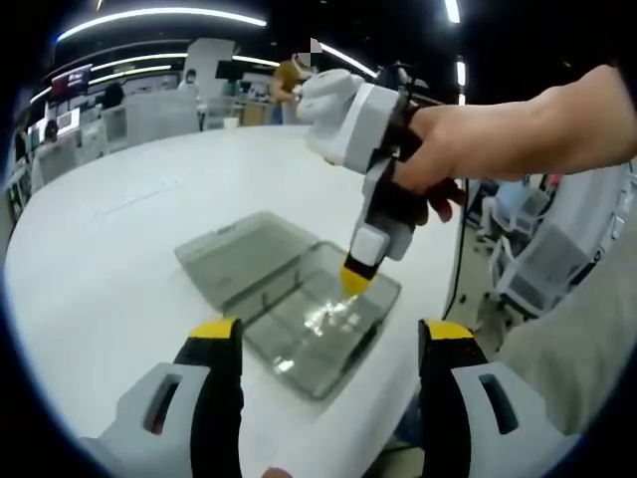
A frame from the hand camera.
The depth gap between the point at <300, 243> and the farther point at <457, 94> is 303.1 cm.
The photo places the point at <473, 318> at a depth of 115.0 cm.
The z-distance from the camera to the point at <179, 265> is 23.5 cm.
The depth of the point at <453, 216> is 58.5 cm.
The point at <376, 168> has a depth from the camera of 13.0 cm.
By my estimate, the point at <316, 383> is 16.3 cm from the camera.
